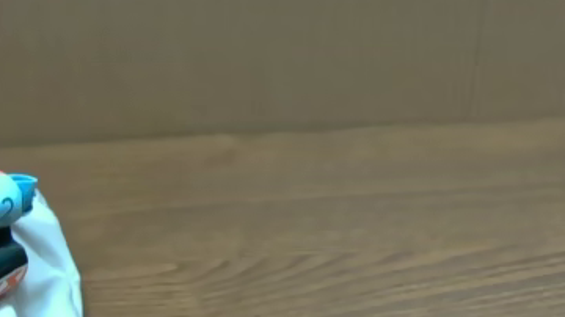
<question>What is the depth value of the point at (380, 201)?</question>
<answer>about 46.5 centimeters</answer>
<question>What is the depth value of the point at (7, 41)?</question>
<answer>about 58.9 centimeters</answer>
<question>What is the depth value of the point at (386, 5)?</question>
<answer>about 56.5 centimeters</answer>
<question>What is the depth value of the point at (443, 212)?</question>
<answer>about 44.2 centimeters</answer>
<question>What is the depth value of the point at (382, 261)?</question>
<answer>about 38.6 centimeters</answer>
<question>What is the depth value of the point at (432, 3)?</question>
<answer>about 56.3 centimeters</answer>
